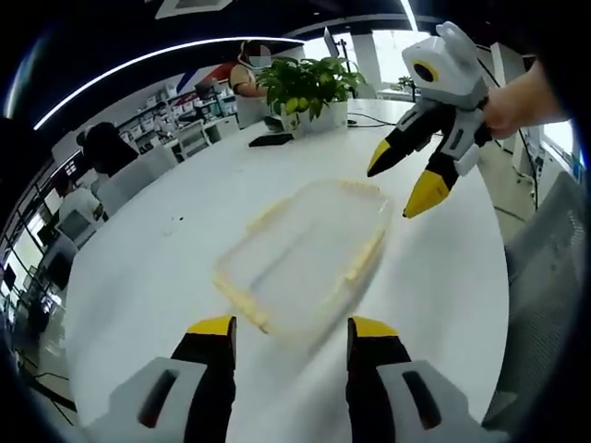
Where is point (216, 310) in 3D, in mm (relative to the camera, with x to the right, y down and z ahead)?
(-88, 95, 203)

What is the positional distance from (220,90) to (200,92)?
0.49 metres

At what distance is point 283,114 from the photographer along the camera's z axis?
2.238 feet

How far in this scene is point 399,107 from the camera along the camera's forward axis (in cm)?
95.9

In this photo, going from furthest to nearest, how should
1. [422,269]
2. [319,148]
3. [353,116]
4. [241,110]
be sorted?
[241,110] → [353,116] → [319,148] → [422,269]

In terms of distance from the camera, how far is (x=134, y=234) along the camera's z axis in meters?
0.40

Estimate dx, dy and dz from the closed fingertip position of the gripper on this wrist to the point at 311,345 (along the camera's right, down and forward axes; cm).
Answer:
(2.1, 5.7, 3.2)

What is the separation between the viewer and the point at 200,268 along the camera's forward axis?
26.0 centimetres

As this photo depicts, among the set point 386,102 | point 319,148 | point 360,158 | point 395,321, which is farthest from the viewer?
point 386,102

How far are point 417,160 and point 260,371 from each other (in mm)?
499

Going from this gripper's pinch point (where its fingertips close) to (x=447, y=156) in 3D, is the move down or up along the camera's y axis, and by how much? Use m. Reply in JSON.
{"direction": "up", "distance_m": 0.112}

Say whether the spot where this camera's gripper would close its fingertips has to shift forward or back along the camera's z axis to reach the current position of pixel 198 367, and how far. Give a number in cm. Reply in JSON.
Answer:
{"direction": "back", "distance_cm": 7.4}

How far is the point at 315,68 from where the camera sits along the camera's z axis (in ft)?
1.56

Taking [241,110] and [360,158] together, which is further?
[241,110]

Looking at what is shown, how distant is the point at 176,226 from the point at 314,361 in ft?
1.20

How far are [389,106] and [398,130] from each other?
120.8cm

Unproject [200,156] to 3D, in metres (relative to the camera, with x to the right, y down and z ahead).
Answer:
(-0.431, -0.344, 0.808)

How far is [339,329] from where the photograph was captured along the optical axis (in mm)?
162

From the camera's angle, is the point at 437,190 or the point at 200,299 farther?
the point at 200,299

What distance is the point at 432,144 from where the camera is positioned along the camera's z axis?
44.0 centimetres

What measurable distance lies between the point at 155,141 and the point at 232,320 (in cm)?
540.6

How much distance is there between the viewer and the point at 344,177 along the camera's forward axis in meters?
0.36

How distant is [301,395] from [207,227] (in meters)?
0.30

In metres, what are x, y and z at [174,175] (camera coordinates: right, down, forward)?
(-0.484, -0.221, 0.683)

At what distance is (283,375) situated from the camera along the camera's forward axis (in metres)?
0.14

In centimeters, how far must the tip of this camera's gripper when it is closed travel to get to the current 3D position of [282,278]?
9.1

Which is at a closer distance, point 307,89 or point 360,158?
point 360,158
